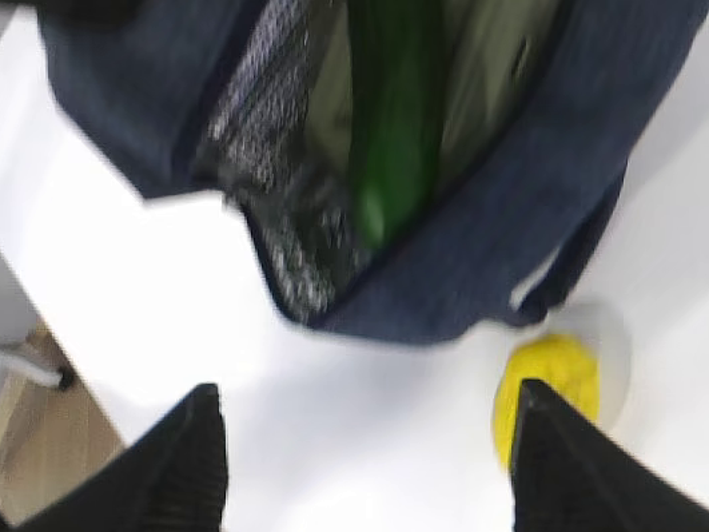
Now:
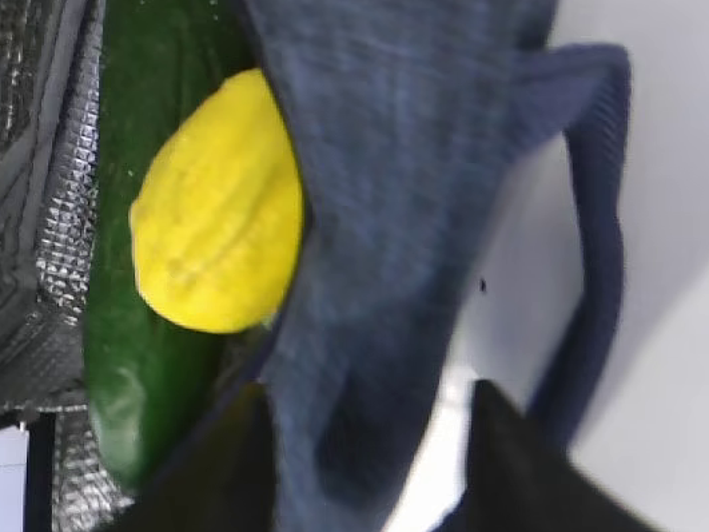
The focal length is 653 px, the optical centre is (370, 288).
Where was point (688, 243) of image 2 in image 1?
[593, 332]
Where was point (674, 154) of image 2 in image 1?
[590, 282]
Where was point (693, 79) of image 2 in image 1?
[604, 244]
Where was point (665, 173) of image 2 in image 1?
[584, 291]
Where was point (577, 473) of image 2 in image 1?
on the gripper
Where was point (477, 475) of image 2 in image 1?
on the gripper
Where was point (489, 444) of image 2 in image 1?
on the gripper
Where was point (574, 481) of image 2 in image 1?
on the gripper
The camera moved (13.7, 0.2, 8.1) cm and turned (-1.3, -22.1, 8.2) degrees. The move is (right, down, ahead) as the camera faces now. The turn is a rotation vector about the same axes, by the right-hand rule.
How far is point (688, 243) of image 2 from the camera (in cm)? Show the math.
In image 1: (593, 332)
Lens distortion: small
Corrected for the turn = (593, 332) rotated by (1.3, 22.1, -8.2) degrees = (940, 265)
Disparity in x = 940 − 688 = 252 px
Pixels from centre = 940 − 370 = 570 px
Depth = (focal length × move right − pixels from centre × move ahead) ÷ disparity = (653 × 13.7 − 570 × 8.1) ÷ 252 = (8946.1 − 4617) ÷ 252 = 4329.1 ÷ 252 = 17.2 cm
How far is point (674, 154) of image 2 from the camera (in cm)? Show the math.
In image 1: (590, 282)
Lens distortion: small
Corrected for the turn = (590, 282) rotated by (1.3, 22.1, -8.2) degrees = (926, 203)
Disparity in x = 926 − 674 = 252 px
Pixels from centre = 926 − 370 = 556 px
Depth = (focal length × move right − pixels from centre × move ahead) ÷ disparity = (653 × 13.7 − 556 × 8.1) ÷ 252 = (8946.1 − 4503.6) ÷ 252 = 4442.5 ÷ 252 = 17.6 cm
